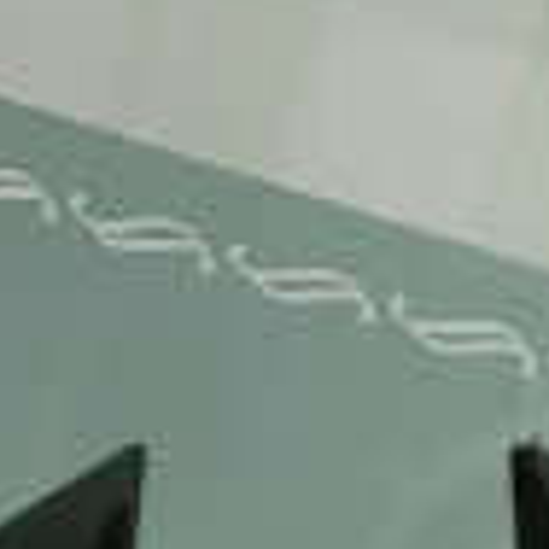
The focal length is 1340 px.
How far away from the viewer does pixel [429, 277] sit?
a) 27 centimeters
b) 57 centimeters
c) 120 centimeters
a) 27 centimeters
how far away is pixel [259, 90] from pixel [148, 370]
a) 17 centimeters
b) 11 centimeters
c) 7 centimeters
c) 7 centimeters
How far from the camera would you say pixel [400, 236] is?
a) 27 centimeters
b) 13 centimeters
a) 27 centimeters
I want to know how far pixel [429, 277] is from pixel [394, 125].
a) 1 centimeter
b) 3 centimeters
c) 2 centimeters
b) 3 centimeters
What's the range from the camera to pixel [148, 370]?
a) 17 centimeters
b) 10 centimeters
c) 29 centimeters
c) 29 centimeters
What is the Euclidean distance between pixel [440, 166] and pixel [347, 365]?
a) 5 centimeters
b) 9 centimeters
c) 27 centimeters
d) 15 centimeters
a) 5 centimeters
